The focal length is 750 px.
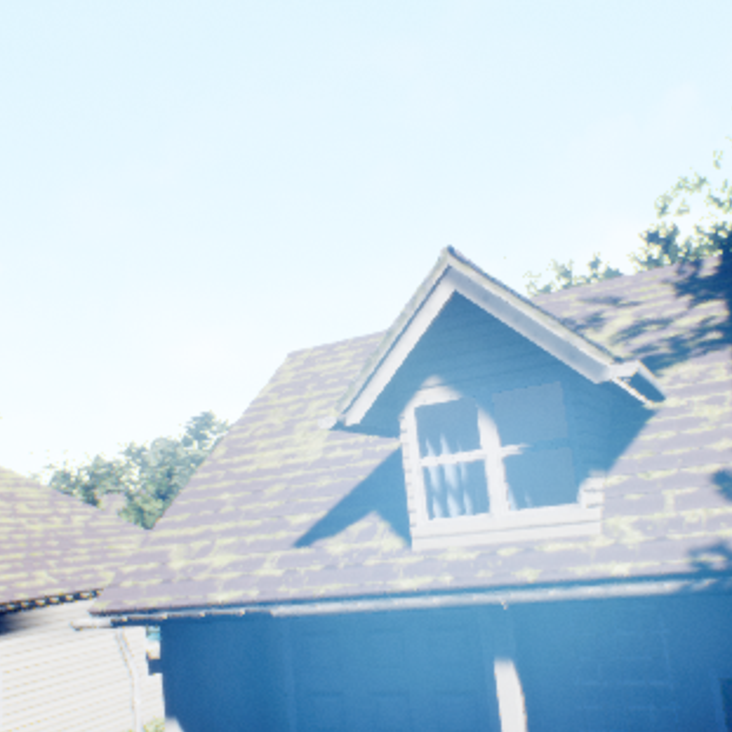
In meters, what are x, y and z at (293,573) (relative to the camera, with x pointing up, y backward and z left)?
(-2.53, -8.96, 0.85)

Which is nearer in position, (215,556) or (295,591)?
(295,591)

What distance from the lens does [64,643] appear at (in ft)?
55.5

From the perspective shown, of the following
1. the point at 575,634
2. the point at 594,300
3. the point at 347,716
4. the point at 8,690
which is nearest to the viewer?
the point at 575,634

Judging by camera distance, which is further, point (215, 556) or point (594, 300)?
point (594, 300)

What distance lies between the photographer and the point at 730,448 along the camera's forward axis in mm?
7846

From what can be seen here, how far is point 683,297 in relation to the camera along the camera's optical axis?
36.8ft

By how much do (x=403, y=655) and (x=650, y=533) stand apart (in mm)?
4958

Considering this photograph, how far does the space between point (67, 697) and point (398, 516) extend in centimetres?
1169

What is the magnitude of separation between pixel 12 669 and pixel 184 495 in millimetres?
7317

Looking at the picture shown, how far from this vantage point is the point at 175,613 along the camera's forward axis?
943 centimetres

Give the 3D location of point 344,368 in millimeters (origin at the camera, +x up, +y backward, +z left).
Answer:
(-111, -13872, 346)

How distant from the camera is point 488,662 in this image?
10110 millimetres

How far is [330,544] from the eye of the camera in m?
9.17

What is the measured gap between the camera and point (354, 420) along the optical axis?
8.47m

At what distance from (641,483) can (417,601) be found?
8.92ft

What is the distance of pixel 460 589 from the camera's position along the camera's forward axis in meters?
7.68

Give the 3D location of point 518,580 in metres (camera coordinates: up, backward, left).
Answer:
(-2.18, -7.37, -1.56)

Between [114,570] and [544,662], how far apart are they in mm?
13245

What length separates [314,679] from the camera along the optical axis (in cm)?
1141

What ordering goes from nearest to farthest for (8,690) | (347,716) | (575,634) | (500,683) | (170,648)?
(500,683)
(575,634)
(170,648)
(347,716)
(8,690)

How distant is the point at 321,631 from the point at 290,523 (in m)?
2.56

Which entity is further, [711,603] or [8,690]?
[8,690]
